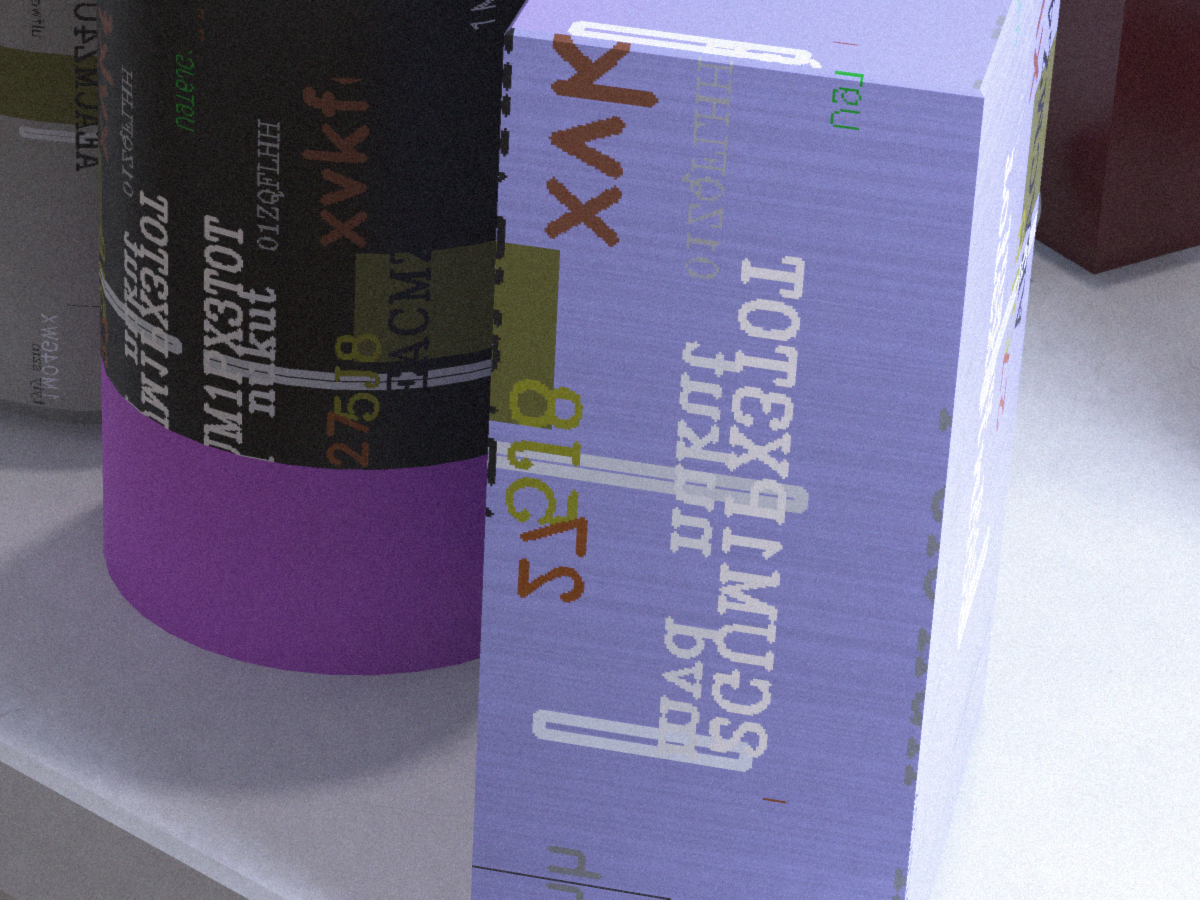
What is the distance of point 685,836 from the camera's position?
614mm

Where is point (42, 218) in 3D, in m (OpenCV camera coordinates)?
(-0.101, -0.042, 0.756)

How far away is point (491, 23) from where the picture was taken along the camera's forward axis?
65.7 cm

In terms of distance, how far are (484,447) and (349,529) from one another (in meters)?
0.03

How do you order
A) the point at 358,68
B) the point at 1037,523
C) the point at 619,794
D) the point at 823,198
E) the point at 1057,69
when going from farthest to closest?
1. the point at 1057,69
2. the point at 1037,523
3. the point at 358,68
4. the point at 619,794
5. the point at 823,198

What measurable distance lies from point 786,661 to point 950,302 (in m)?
0.06

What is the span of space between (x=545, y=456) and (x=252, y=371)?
4.22 inches

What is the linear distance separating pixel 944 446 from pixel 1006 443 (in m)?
0.10

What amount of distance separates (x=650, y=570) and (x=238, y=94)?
0.12 m

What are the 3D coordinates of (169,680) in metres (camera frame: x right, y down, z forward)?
(-0.073, 0.039, 0.705)

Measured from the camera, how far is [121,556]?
724 millimetres

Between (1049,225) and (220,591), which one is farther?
(1049,225)

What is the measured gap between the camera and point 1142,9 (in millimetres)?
832

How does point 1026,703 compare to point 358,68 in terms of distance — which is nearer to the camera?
point 358,68

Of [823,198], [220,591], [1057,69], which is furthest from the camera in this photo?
[1057,69]

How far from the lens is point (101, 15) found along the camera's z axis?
2.244 feet

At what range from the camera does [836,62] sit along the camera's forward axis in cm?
55.5

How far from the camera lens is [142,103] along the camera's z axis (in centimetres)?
67.5

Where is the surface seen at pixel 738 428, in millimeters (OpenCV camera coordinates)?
(19, -3, 580)

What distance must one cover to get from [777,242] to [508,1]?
0.11 metres

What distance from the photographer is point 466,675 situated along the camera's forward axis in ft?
2.33

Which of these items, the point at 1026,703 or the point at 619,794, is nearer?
the point at 619,794

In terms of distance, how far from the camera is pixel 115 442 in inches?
28.21
